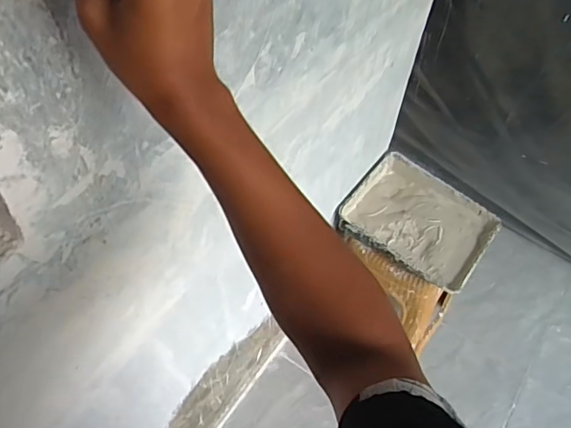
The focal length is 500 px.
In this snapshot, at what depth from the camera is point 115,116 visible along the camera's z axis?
45.2 centimetres

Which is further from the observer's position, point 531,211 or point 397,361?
point 531,211

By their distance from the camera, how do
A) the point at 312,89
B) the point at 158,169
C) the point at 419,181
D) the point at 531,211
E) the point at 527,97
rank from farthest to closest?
the point at 531,211, the point at 419,181, the point at 527,97, the point at 312,89, the point at 158,169

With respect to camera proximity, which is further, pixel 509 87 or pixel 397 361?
pixel 509 87

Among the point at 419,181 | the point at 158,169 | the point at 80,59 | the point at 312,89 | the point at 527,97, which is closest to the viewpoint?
the point at 80,59

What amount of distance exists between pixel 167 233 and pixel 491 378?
1.246 m

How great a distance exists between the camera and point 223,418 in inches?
54.13

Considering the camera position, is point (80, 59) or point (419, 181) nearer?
point (80, 59)

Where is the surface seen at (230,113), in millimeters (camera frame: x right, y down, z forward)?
(-38, -70, 356)

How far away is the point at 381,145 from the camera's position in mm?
1284

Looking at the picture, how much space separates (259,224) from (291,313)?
0.073m

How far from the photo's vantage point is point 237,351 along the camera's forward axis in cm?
116.1

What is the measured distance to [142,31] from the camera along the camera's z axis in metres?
0.301

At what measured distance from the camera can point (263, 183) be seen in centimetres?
35.1

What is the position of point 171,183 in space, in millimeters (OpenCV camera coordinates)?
(-127, -34, 570)

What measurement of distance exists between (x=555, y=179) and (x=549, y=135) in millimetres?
187

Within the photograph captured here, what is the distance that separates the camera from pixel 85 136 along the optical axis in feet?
1.422

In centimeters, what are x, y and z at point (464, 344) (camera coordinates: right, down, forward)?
(57.4, 41.9, 154.9)

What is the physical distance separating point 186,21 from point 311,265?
0.175 meters

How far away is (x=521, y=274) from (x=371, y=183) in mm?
750

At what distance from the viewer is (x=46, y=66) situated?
1.213 ft

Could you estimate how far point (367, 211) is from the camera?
1317 millimetres

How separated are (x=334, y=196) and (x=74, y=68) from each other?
2.736ft
